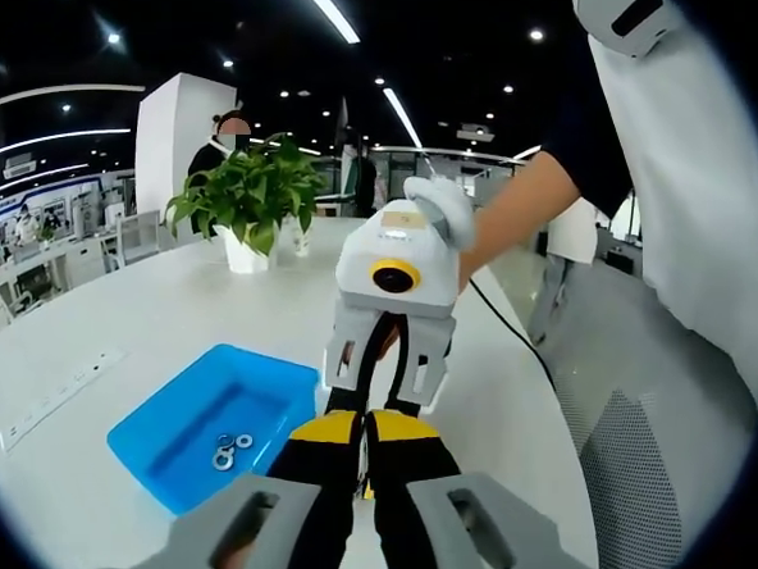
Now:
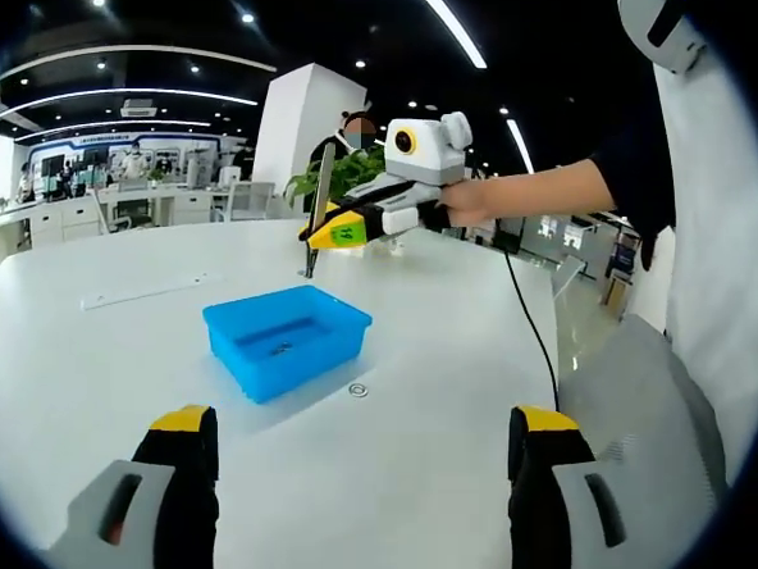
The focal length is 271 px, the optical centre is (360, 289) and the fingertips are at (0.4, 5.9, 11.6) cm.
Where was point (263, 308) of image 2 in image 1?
[174, 399]
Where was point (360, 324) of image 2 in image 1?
[307, 385]
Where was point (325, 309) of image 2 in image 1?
[253, 370]
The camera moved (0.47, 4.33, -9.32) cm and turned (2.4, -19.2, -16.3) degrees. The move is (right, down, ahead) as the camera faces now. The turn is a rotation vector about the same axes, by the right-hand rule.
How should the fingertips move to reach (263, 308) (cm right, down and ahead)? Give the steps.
Same point in image 1: (174, 399)
Lens distortion: too large to triangulate
Estimated depth: about 32.9 cm
Right of the camera: about -12.5 cm
Down from the camera: about 2.4 cm
From the fingertips = (right, down, depth) - fingertips = (-12.5, 2.4, 32.9) - (0.4, 5.9, 11.6) = (-12.9, -3.5, 21.3) cm
Between the fingers? no
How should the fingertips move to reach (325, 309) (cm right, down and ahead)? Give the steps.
Same point in image 1: (253, 370)
Lens distortion: small
Without the rotation = (253, 370) rotated by (-2.4, 19.2, 16.3) degrees = (329, 357)
Shift in y = 357 - 309 = 48 px
Pixels from centre = 357 - 289 = 68 px
Depth = (focal length * move down - pixels from centre * move ahead) / shift = (271 * 4.33 - 68 * (-9.32)) / 48 = (1173.43 - (-633.76)) / 48 = 1807.19 / 48 = 37.6 cm
Right of the camera = (x - centre x) * depth / focal length = (325 - 360) * 37.6 / 271 = -4.9 cm
Down from the camera = (y - centre y) * depth / focal length = (309 - 289) * 37.6 / 271 = 2.8 cm
From the fingertips = (right, down, depth) - fingertips = (-4.9, 2.8, 37.6) - (0.4, 5.9, 11.6) = (-5.3, -3.1, 26.0) cm
Between the fingers? no
